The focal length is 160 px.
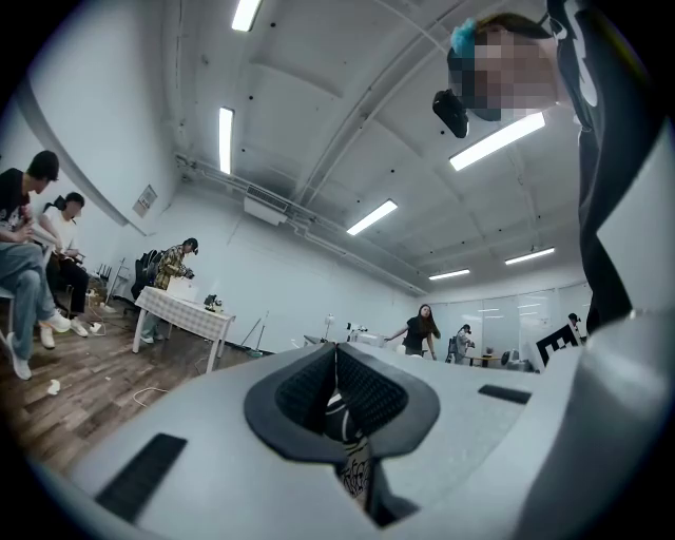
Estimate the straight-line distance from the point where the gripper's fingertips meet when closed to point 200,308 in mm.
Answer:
2052

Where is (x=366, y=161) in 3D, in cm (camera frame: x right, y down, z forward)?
(53.7, -188.4, 249.8)

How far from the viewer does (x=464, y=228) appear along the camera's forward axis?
3357mm

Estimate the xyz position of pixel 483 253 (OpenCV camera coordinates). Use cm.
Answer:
(463.6, -43.8, 393.9)

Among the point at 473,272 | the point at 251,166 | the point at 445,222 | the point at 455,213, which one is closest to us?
the point at 251,166

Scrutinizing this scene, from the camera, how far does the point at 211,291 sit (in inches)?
109.22

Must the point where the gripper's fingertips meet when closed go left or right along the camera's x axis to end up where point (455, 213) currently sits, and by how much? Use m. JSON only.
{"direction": "right", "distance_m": 2.722}

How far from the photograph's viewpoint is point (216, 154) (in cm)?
231.5

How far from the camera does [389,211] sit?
2413mm

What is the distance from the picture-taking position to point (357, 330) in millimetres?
2272

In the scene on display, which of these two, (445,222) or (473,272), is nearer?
(445,222)

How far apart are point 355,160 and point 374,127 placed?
705 millimetres

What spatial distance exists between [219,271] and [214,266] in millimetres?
164

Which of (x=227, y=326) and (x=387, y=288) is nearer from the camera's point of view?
(x=227, y=326)

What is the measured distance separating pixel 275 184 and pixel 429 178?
317.4 centimetres

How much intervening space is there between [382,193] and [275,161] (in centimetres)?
224.1

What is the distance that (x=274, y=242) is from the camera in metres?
3.691

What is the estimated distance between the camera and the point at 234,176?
7.851 feet

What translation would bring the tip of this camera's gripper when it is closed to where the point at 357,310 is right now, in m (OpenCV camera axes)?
(0.585, 1.184, 4.328)

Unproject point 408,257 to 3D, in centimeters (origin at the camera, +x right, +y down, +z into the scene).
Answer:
(259.7, -34.8, 540.5)

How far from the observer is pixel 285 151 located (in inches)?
94.23

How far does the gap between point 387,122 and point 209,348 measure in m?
4.588

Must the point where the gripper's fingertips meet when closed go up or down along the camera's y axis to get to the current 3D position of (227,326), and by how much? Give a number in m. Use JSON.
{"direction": "down", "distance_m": 0.882}

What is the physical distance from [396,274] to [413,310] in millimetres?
1780

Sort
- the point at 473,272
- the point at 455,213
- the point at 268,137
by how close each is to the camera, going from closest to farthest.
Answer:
the point at 268,137
the point at 455,213
the point at 473,272

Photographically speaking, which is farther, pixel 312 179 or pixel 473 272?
pixel 473 272

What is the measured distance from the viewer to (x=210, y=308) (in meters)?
1.604
